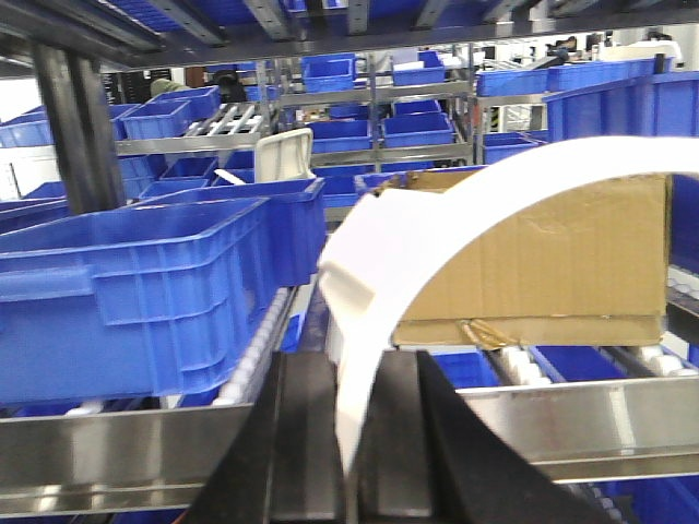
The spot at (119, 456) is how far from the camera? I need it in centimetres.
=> 50
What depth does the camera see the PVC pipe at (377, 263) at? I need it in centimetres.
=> 10
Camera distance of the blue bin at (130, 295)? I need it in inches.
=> 21
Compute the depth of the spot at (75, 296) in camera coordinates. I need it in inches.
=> 21
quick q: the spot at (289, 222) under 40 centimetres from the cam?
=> no
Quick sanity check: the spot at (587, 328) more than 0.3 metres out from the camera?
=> yes
